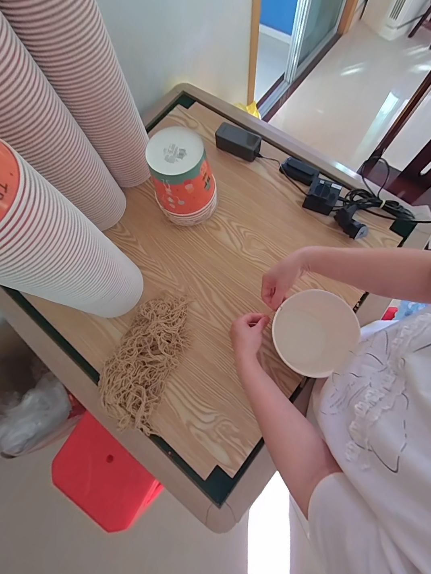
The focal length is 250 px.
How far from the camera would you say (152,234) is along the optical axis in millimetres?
704

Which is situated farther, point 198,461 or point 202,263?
point 202,263

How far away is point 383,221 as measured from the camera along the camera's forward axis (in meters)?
0.663

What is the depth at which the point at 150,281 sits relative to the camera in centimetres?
67.1

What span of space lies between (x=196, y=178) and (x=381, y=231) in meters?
0.507

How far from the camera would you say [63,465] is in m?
0.686

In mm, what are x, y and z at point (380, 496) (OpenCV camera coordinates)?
(141, 179, 214)

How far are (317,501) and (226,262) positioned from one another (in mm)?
503

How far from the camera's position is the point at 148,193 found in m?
0.743

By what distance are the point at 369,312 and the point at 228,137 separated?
61.4cm

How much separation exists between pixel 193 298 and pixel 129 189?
1.293 feet

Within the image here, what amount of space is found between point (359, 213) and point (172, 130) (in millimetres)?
521

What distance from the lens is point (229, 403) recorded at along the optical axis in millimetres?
578

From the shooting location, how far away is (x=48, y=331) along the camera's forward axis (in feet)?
2.098

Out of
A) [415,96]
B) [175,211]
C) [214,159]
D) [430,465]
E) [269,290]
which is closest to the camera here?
[430,465]

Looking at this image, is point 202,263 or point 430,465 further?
point 202,263

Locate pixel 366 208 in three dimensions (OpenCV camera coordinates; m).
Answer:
(0.407, -0.212, 0.673)

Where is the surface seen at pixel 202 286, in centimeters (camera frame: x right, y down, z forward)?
(-3.3, -0.2, 65.5)

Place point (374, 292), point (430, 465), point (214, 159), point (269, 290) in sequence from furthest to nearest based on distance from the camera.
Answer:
point (214, 159) → point (269, 290) → point (374, 292) → point (430, 465)

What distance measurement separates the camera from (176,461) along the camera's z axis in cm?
55.8

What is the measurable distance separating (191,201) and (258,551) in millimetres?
1730

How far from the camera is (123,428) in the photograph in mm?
555

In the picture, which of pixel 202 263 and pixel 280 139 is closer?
pixel 202 263
